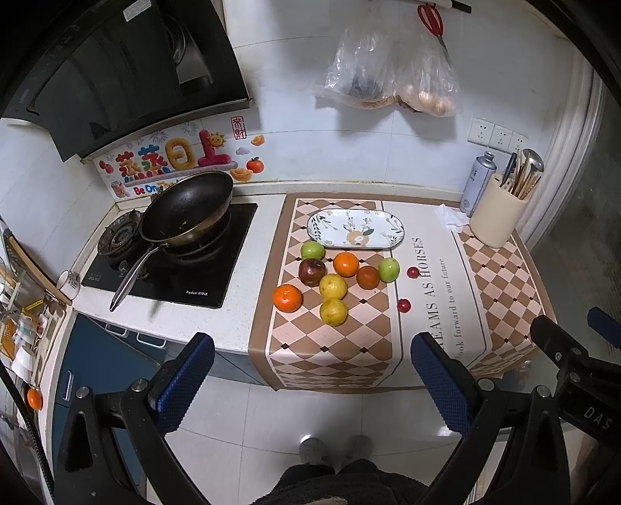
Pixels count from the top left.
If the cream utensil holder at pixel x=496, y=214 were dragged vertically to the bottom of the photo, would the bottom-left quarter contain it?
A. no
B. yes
A
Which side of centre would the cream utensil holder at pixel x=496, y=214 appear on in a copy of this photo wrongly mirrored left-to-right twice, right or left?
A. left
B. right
B
